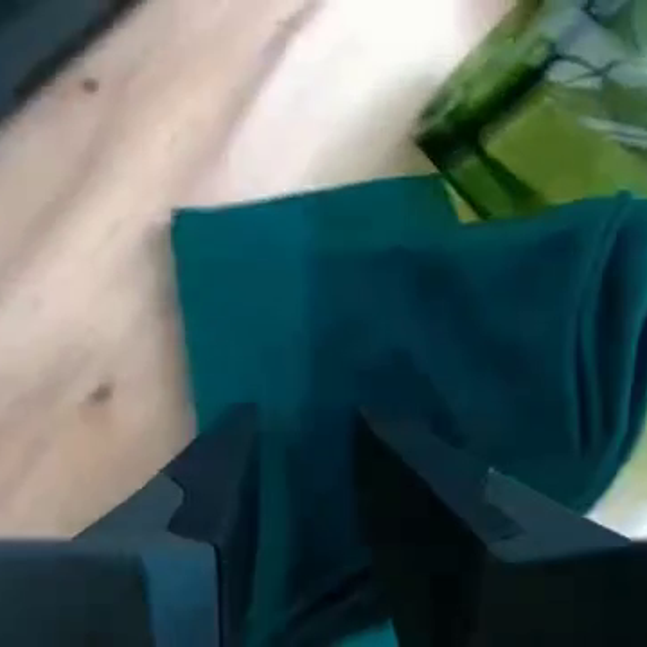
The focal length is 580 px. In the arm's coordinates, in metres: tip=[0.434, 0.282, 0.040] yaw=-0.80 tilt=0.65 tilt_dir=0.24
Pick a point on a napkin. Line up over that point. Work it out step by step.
Napkin: pixel (403, 360)
Where the gripper would land: (293, 432)
Error right in the picture ≈ 0.022 m
Error up in the picture ≈ 0.014 m
Picture right, in the arm's axes = (cos(yaw), sin(yaw)) = (cos(-0.80), sin(-0.80)) = (0.697, -0.717)
Picture up, in the arm's axes = (-sin(yaw), cos(yaw)) = (0.717, 0.697)
Move = error right * picture right + error up * picture up = 0.022 * (0.697, -0.717) + 0.014 * (0.717, 0.697) = (0.025, -0.006) m
Target = tip + move = (0.434, 0.282) + (0.025, -0.006) = (0.459, 0.276) m
Distance to move = sqrt(0.025^2 + (-0.006)^2) = 0.026 m
Lined up to begin with (within 0.02 m)? 0.026 >= 0.02, so no
